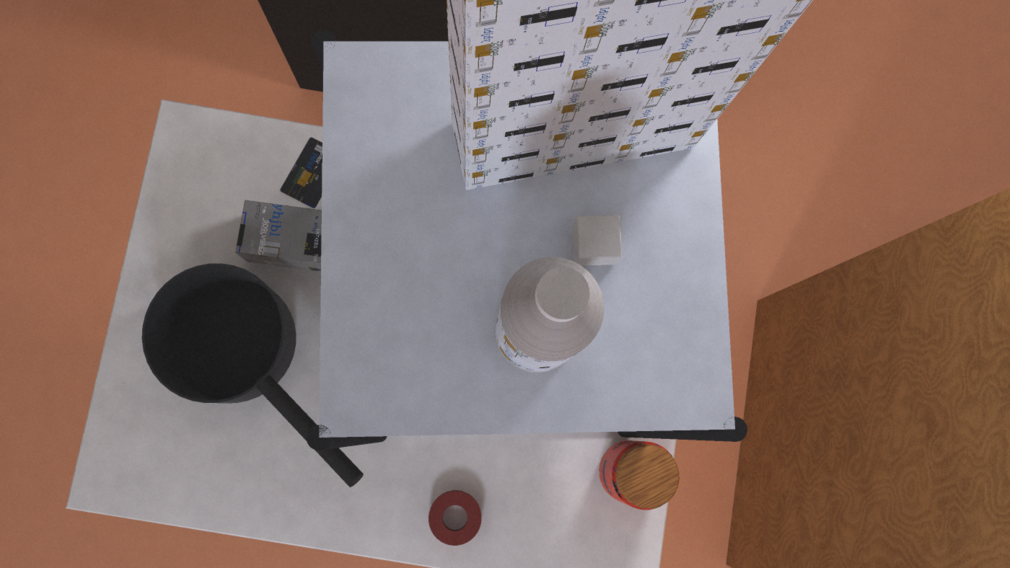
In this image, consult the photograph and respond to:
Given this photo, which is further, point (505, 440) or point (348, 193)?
point (505, 440)

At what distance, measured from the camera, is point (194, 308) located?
3.973 ft

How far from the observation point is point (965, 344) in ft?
3.73

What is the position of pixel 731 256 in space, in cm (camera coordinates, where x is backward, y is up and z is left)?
(-205.7, 6.0, -50.5)

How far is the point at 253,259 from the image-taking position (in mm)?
1197

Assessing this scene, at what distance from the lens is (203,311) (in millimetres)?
1211

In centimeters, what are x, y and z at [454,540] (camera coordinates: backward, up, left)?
(-116.4, -32.4, 6.4)

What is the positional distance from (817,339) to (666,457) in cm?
68.0

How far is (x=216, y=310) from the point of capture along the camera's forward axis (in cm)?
121.2

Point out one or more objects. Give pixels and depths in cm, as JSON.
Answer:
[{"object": "box", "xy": [280, 236], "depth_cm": 116.8}]

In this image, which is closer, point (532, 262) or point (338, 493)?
point (532, 262)

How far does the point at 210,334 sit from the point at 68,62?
1181 millimetres

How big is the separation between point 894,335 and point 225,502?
0.95 metres

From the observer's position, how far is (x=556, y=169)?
73.0 centimetres

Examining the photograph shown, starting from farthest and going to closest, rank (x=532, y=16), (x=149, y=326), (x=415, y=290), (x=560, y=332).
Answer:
(x=149, y=326) > (x=415, y=290) > (x=560, y=332) > (x=532, y=16)

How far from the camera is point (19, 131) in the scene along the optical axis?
2.03m

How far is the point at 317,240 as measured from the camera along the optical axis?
116.9 centimetres

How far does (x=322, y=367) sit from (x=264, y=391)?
43.1cm
